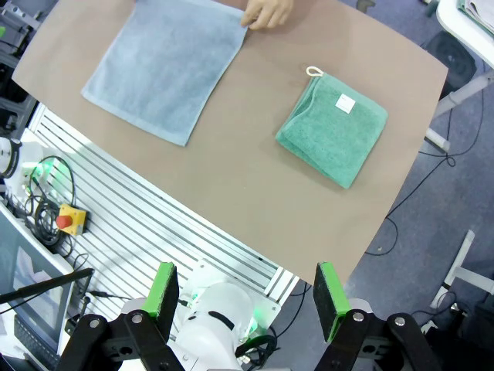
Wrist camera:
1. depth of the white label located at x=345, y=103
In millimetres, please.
Roughly 511 mm
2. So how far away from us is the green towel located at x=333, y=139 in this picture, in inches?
Roughly 19.9 in
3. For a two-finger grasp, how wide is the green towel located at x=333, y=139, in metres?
Roughly 0.167 m
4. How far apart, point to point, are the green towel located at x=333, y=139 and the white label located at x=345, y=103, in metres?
Roughly 0.080 m
